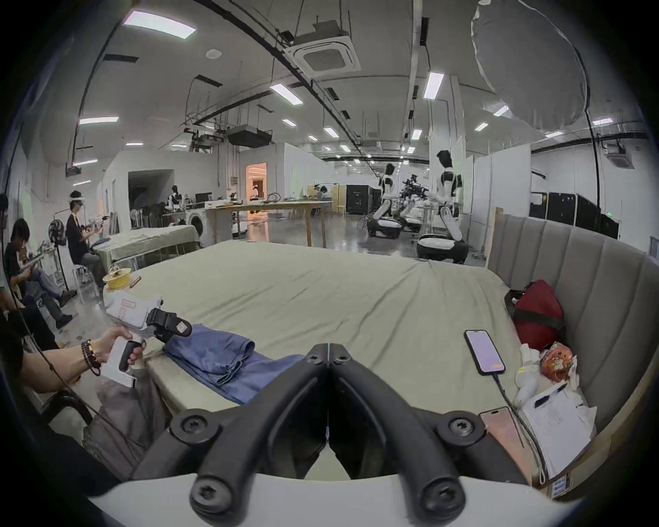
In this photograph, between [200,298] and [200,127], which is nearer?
[200,298]

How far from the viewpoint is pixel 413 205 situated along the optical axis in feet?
14.769

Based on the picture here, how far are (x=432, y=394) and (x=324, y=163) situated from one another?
30.634 feet

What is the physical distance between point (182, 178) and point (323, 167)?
602.5 centimetres

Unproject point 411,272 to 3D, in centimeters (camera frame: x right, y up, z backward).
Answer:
(39.8, -4.3, -89.1)

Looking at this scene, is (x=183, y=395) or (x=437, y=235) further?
(x=437, y=235)

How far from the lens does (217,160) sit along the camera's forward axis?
21.757ft

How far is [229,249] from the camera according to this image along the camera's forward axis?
4.205ft

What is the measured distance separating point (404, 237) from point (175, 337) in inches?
167.25

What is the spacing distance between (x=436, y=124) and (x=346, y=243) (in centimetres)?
481.6

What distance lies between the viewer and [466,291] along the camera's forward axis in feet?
2.190

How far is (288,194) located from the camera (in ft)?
23.758

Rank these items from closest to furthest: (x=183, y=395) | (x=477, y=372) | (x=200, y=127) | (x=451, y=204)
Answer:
(x=183, y=395) → (x=477, y=372) → (x=451, y=204) → (x=200, y=127)

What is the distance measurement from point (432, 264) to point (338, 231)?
3814 mm

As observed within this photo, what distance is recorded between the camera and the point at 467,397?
10.13 inches

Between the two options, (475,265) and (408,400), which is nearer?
(408,400)

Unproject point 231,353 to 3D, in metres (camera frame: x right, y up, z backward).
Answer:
(-0.209, -0.191, -0.355)

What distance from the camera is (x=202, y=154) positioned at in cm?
597.3

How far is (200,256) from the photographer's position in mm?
1136

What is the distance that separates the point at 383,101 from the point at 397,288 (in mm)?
8202

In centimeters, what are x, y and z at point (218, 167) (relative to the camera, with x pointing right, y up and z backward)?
(-469.5, 409.1, -674.2)

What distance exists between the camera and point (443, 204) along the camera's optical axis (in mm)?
2081

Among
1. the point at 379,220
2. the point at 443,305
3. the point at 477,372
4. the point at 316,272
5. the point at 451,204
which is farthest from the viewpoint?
the point at 379,220
